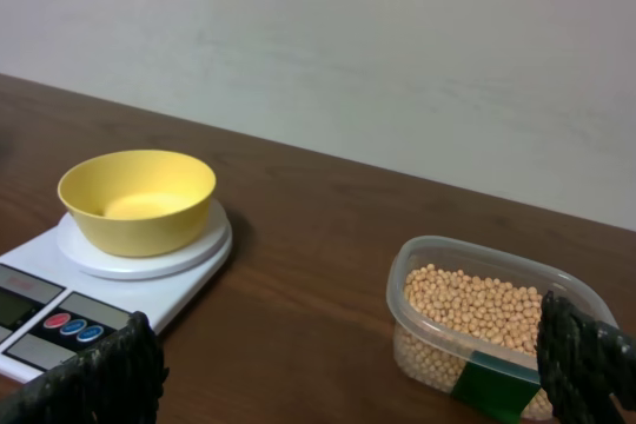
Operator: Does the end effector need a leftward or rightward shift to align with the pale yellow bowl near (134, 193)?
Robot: Left.
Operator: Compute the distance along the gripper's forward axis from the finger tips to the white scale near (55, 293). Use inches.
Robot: 6.2 inches.
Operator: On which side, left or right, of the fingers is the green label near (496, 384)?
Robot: Right.
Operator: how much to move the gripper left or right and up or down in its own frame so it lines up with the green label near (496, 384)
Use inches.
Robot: Right by 3.9 inches, then down by 5.0 inches.
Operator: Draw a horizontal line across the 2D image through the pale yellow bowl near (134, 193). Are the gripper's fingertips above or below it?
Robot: Below.
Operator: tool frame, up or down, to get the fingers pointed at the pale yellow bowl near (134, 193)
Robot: Down.
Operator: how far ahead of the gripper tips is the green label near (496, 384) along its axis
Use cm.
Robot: 9.9 centimeters.
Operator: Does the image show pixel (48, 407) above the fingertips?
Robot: No.
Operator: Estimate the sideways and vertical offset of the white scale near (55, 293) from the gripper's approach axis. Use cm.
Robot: Left by 21.2 centimeters, then down by 10.4 centimeters.
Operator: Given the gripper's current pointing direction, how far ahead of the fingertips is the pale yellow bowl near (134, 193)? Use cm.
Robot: 26.3 centimeters.
